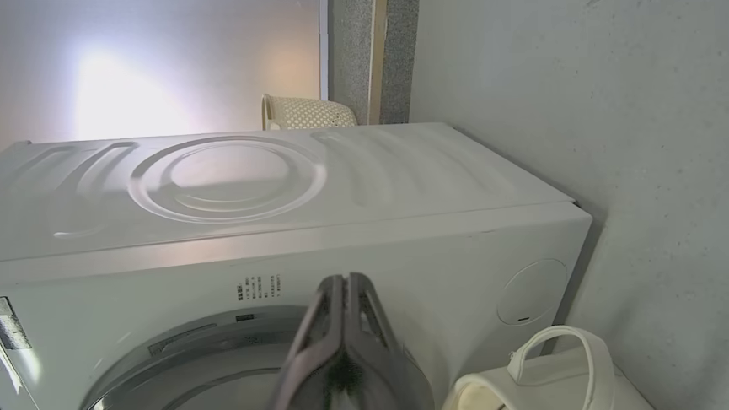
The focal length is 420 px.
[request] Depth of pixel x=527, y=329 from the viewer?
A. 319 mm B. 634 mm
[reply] B.
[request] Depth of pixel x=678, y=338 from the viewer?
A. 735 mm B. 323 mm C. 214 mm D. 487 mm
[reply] D.
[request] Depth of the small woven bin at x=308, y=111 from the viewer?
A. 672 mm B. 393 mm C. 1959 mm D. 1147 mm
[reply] D.
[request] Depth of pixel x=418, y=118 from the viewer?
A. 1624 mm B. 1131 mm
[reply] B.
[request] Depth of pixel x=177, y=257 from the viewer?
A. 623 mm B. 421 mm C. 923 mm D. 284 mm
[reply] B.
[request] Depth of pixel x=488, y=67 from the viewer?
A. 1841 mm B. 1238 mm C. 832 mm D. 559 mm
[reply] C.
